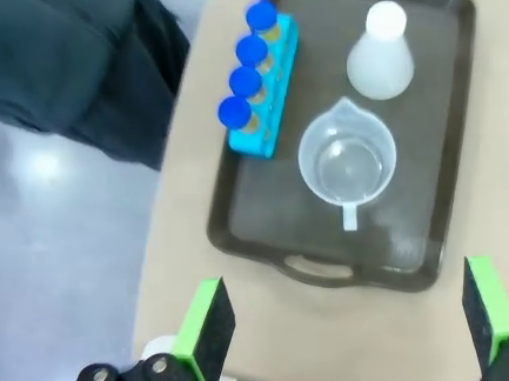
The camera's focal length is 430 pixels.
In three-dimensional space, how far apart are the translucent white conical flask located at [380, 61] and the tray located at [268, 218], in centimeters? 23.5
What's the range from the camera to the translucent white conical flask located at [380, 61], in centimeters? 44.7
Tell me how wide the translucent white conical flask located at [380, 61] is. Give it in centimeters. 6.5
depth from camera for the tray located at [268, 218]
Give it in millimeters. 532
